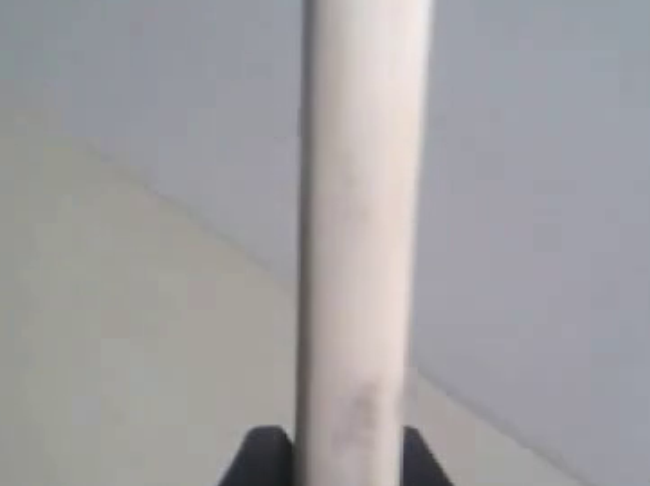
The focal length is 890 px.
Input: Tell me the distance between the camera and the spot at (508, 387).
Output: 18.9 inches
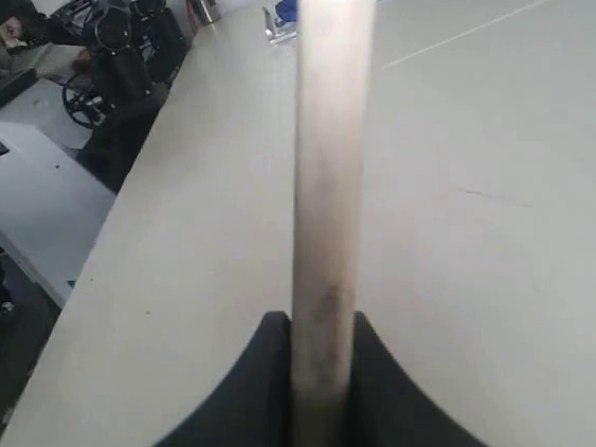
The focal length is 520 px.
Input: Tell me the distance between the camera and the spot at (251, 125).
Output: 27.3 inches
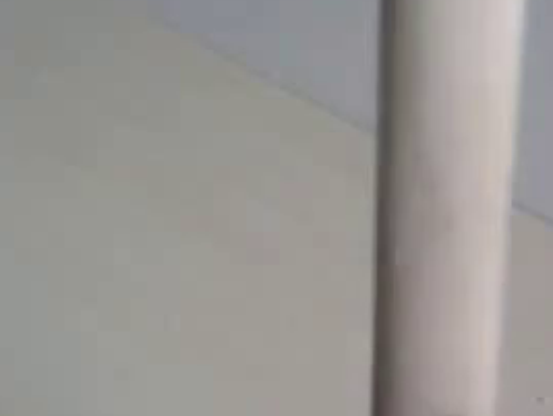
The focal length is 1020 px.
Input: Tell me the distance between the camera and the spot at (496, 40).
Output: 2.9 inches
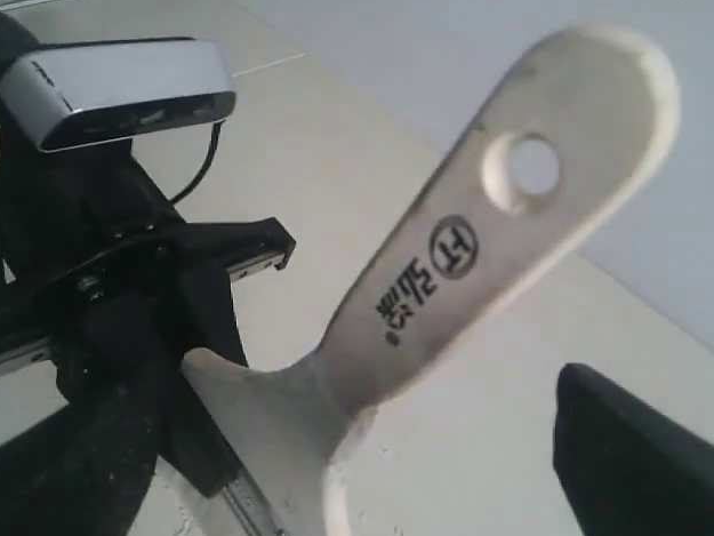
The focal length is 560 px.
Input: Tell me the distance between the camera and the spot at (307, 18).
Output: 34.3 inches
